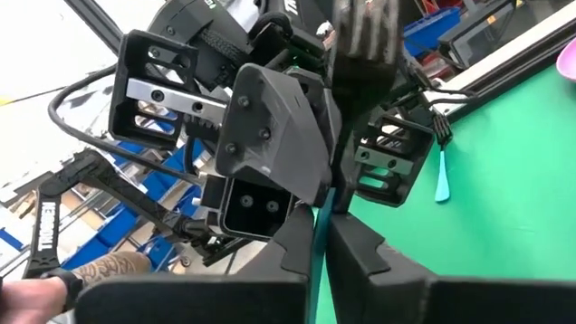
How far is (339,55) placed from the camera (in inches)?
3.53

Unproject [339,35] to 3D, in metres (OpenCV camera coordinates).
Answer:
(0.016, -0.039, 0.090)

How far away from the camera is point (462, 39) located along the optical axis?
1906 mm

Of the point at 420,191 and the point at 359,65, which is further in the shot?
the point at 420,191

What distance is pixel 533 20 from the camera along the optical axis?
1.81 metres

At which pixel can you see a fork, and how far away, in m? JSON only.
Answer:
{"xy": [362, 37], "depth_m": 0.089}

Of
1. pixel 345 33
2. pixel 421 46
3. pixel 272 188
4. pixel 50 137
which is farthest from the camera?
pixel 50 137

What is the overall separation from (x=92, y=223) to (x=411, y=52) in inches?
128.11

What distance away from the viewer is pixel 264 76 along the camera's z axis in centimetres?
13.3

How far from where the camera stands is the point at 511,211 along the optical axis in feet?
1.07

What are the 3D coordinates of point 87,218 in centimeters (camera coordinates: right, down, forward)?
(-178.2, 50.2, 258.6)

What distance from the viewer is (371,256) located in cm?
6.6

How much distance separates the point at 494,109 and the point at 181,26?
511mm

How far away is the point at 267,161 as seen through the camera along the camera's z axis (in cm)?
13.7

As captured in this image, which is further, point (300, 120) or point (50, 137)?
point (50, 137)

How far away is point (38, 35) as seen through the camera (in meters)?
2.82

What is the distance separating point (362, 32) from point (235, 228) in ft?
0.47

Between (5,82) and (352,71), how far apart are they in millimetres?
3847
